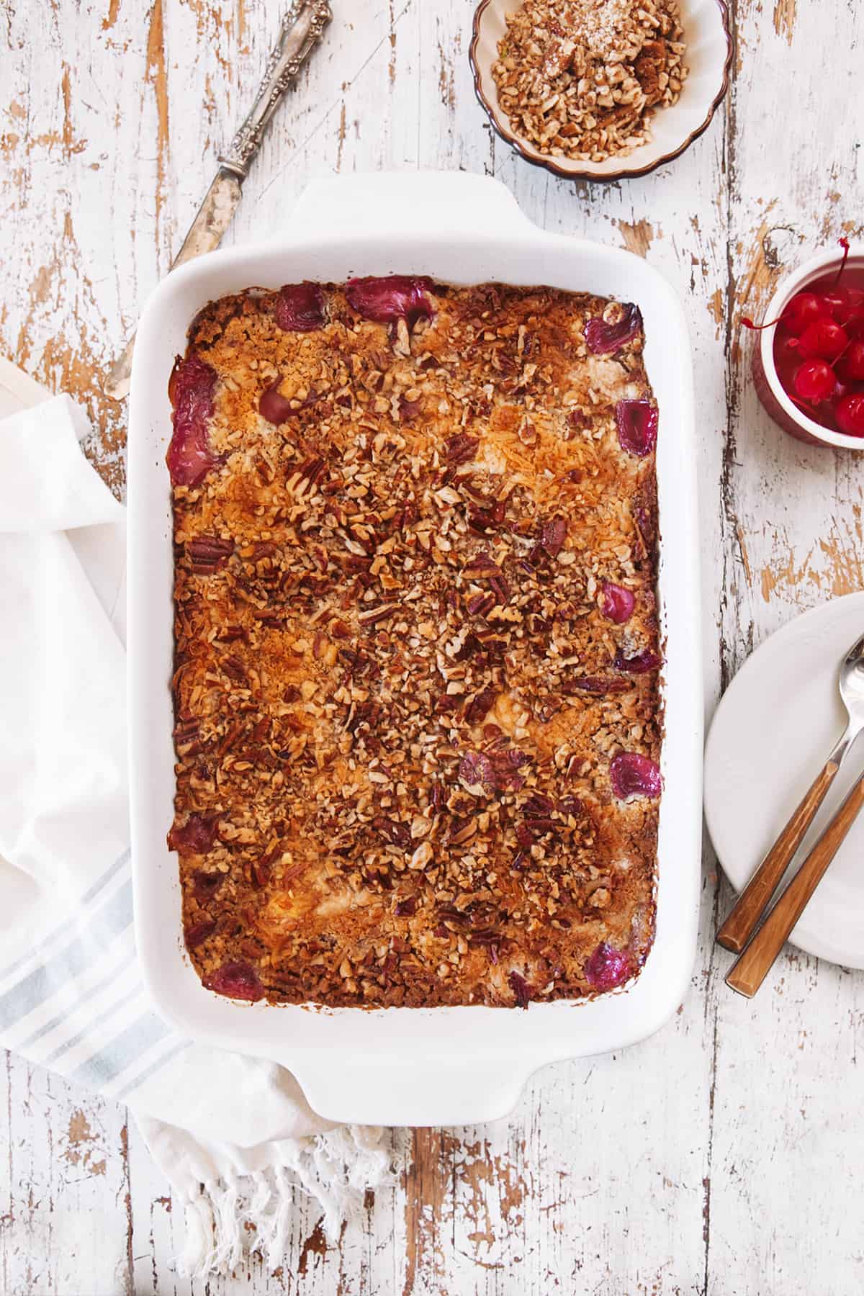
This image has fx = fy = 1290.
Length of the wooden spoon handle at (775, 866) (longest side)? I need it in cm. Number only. 9.5
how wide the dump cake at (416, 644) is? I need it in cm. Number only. 19.7
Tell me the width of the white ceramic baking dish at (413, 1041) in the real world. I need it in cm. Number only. 23.2
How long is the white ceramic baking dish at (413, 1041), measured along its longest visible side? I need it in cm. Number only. 38.2
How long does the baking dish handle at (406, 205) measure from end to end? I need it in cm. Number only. 9.0
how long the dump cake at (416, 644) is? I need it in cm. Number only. 30.0
